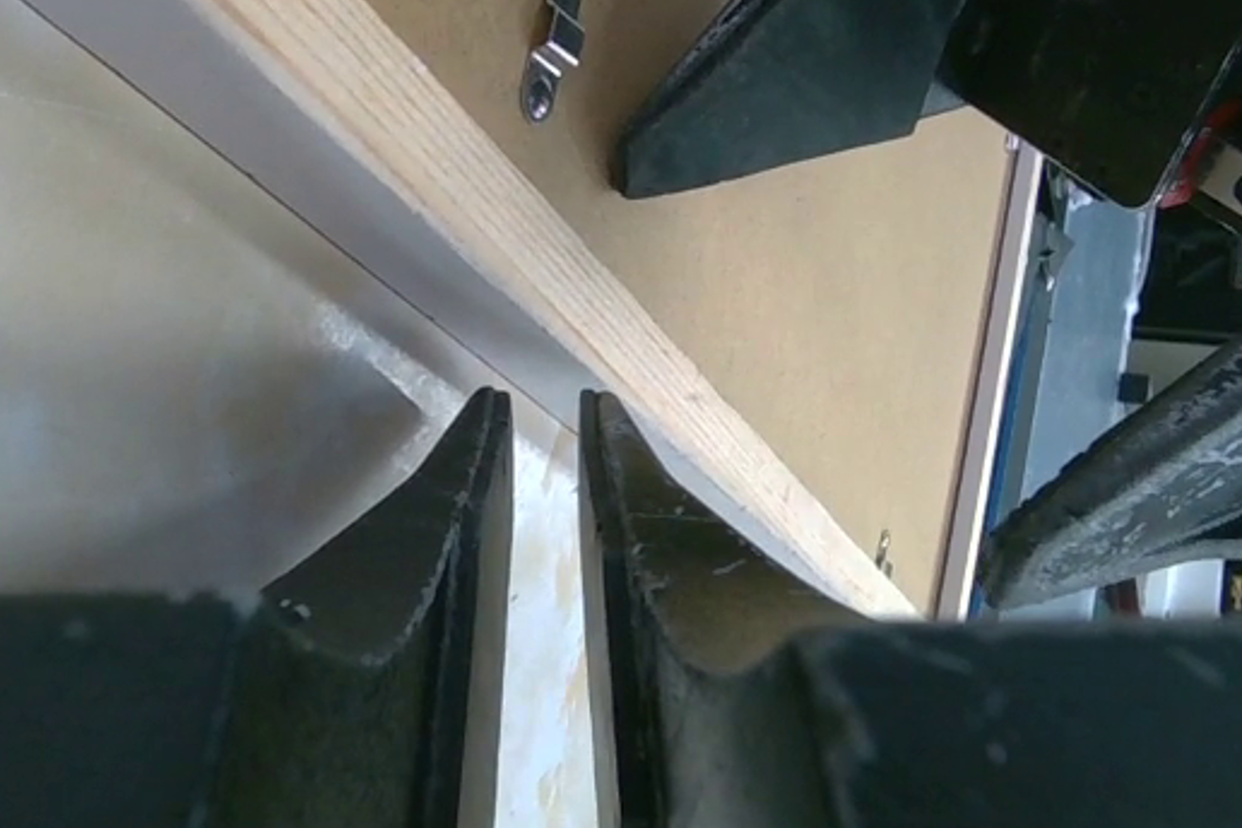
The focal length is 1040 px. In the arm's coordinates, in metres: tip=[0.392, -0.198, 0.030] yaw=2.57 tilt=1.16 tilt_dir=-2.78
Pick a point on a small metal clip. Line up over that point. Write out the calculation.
Small metal clip: pixel (559, 51)
Spot straight below the gripper: (544, 416)
Error right in the picture ≈ 0.003 m
Error up in the picture ≈ 0.052 m
Picture right, in the arm's axes = (cos(yaw), sin(yaw)) = (cos(2.57), sin(2.57)) = (-0.841, 0.541)
Picture up, in the arm's axes = (-sin(yaw), cos(yaw)) = (-0.541, -0.841)
Move = error right · picture right + error up · picture up = 0.003 · (-0.841, 0.541) + 0.052 · (-0.541, -0.841) = (-0.031, -0.042) m
Target = tip + move = (0.392, -0.198) + (-0.031, -0.042) = (0.361, -0.240) m
Length of the move = √((-0.031)² + (-0.042)²) = 0.052 m
Lined up to begin with (within 0.02 m)? 0.052 ≥ 0.02, so no
